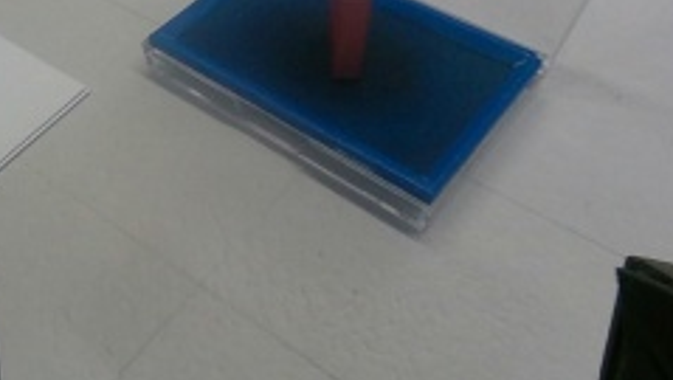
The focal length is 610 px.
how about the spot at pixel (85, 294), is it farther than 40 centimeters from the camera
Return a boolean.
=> False
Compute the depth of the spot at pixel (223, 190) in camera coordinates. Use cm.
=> 22.4 centimeters
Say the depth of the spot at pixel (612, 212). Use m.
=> 0.231 meters
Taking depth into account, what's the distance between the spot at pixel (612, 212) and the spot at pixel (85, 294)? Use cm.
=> 18.5 centimeters
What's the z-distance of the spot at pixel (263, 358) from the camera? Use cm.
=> 18.7 centimeters
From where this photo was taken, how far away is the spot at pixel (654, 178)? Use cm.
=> 24.1 centimeters
